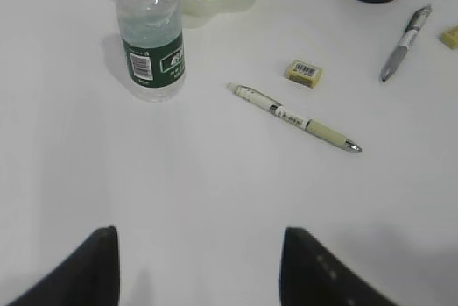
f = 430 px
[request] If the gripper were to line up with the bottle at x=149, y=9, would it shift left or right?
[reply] left
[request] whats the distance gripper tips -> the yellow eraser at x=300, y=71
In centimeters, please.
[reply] 37.3
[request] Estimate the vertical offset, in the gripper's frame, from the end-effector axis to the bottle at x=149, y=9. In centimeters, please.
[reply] 5.0 up
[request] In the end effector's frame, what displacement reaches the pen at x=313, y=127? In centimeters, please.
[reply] 11.6 right; 6.1 down; 29.9 forward
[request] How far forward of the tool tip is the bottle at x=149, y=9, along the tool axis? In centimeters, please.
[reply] 28.5
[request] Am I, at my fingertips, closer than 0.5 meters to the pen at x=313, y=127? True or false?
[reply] true
